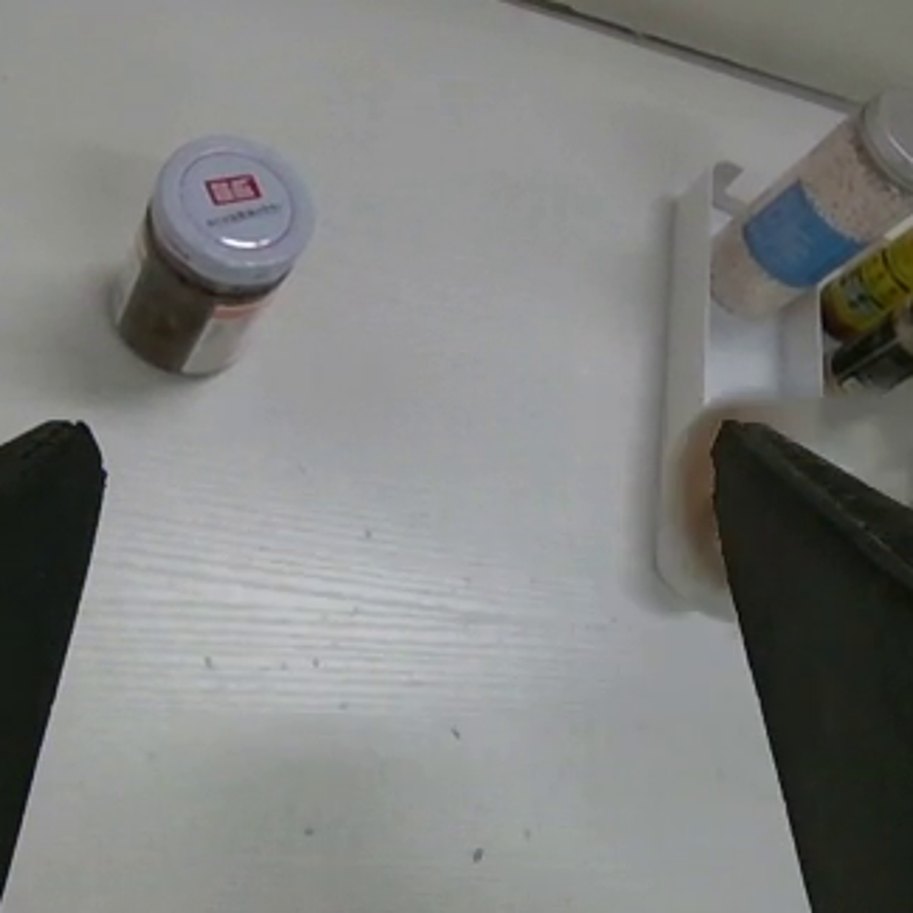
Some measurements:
### How broad is the blue-labelled white-lidded jar near (229, 215)? (in cm)
The blue-labelled white-lidded jar near (229, 215) measures 5.4 cm across.

